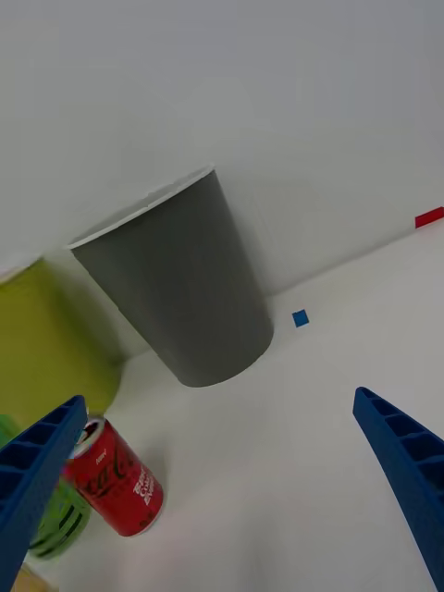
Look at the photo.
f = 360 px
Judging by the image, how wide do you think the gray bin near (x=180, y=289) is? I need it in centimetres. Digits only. 16.6
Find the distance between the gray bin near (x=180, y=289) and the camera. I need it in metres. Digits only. 0.399
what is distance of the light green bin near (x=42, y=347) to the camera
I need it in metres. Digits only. 0.462
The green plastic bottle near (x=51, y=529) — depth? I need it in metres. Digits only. 0.330
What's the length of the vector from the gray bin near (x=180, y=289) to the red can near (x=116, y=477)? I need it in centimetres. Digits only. 19.4
